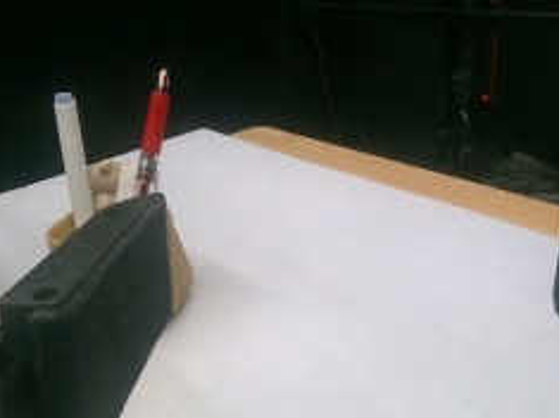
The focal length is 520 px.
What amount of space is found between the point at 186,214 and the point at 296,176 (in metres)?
0.13

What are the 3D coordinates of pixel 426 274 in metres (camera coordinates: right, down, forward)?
(0.111, 0.049, 0.384)

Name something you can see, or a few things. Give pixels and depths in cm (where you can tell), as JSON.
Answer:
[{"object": "holder", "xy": [177, 262]}, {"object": "white marker", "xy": [72, 155]}, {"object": "red pen", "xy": [151, 143], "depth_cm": 32.7}]

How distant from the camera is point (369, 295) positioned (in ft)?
1.20

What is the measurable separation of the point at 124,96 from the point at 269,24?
51.1 centimetres

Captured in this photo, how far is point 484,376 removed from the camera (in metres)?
0.29

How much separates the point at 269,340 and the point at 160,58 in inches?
41.95

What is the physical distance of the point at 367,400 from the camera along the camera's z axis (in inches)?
11.18

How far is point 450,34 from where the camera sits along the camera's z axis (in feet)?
6.41

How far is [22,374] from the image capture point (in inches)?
2.61

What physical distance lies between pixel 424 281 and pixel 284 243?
12.4 centimetres

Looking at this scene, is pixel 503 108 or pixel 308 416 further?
pixel 503 108

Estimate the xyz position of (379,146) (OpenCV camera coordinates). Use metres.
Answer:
(0.333, -0.209, 1.694)

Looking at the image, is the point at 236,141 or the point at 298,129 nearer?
the point at 236,141

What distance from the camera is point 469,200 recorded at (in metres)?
0.52

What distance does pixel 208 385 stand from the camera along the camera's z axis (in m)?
0.30

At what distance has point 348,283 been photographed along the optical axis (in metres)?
0.38

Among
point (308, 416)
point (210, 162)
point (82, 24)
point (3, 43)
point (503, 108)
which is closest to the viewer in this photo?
point (308, 416)
